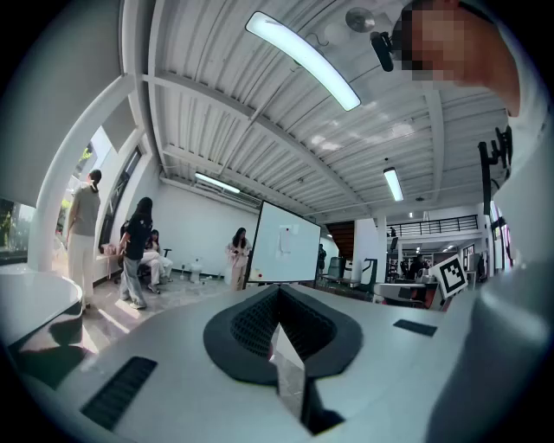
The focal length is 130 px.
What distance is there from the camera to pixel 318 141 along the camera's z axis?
1.90 m

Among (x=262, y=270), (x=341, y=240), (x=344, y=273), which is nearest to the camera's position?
(x=262, y=270)

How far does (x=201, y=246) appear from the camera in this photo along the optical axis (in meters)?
3.79

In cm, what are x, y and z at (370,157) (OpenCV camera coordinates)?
(160.4, -110.7, 192.5)

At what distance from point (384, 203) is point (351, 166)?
210.9cm

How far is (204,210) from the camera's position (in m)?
3.96

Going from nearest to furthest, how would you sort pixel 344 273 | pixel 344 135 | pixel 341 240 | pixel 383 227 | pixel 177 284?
pixel 344 135
pixel 177 284
pixel 383 227
pixel 344 273
pixel 341 240

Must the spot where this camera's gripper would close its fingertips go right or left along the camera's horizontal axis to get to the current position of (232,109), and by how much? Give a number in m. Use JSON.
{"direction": "left", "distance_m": 0.623}

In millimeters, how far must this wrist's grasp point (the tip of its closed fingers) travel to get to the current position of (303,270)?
1889

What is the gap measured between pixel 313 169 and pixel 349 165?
72.7 centimetres

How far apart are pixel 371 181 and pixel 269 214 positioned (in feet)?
8.39

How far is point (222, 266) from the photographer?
4113 millimetres

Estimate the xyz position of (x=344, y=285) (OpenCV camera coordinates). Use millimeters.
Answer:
(2377, 2407, 4257)

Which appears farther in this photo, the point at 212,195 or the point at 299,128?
the point at 212,195

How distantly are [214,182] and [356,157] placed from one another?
3.24m

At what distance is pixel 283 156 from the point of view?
2.39 meters

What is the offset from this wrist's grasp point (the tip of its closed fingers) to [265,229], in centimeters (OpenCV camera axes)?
(-16.8, 5.5, 134.3)

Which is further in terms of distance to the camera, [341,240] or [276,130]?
[341,240]

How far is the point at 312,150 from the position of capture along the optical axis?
6.997 ft

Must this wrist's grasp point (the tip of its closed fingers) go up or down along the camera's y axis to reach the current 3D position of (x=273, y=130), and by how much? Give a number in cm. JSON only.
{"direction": "up", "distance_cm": 137.4}

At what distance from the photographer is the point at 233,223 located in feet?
14.79

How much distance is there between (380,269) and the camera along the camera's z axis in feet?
10.18

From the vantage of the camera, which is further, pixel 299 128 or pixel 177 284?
pixel 177 284

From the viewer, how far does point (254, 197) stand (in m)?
4.43

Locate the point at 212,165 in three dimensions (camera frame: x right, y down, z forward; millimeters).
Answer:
(-1614, -1312, 2815)

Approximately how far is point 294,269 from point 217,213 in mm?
3533

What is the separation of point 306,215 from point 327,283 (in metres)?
2.77
